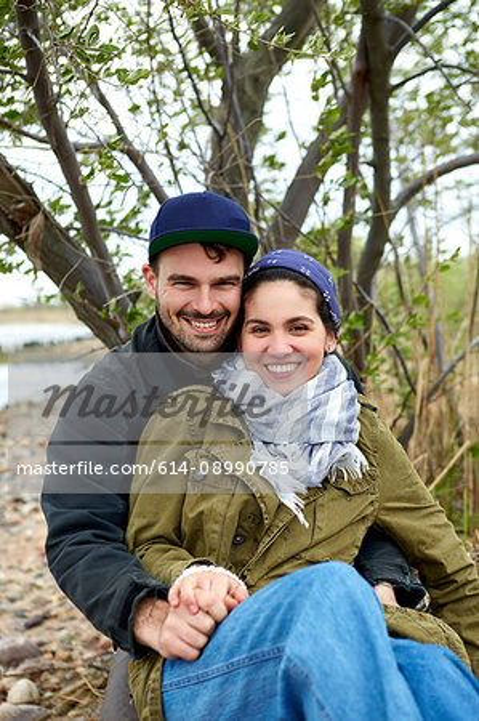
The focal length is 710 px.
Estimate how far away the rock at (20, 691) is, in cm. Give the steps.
Edges: (7, 693), (38, 693)
Actual size ≈ 11.7 cm
Apparent size = 38 − 7 = 31 px
Depth = focal length × actual size / apparent size = 710 × 11.7 / 31 = 268.0 cm
